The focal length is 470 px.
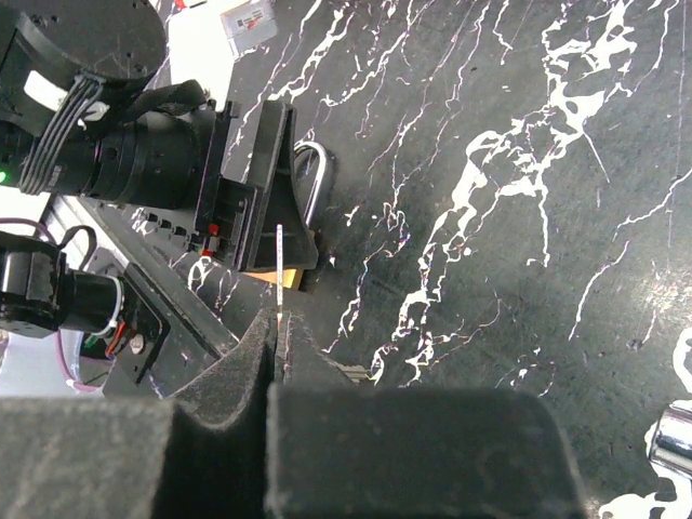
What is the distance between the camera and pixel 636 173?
23.8 centimetres

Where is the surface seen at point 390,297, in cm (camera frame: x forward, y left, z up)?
(30.0, -2.8, -2.4)

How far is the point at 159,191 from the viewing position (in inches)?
10.16

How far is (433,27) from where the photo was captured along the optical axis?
33.4 cm

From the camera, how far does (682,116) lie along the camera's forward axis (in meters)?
0.233

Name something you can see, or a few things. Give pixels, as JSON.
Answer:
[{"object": "thin key", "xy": [279, 266]}]

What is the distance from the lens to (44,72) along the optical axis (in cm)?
16.7

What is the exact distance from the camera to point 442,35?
329mm

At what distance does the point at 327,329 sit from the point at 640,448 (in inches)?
7.18

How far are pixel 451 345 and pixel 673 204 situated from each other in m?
0.124

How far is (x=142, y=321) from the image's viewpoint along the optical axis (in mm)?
459

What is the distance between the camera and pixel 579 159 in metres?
0.255

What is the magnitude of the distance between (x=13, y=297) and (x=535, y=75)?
0.429 meters

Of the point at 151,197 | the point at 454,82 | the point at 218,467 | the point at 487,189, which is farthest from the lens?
the point at 454,82

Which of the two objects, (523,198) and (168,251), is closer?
(523,198)

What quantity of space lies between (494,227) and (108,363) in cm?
41.6

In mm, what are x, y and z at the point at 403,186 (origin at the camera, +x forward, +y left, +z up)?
(316, -37, 48)

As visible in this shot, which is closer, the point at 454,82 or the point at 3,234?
the point at 454,82
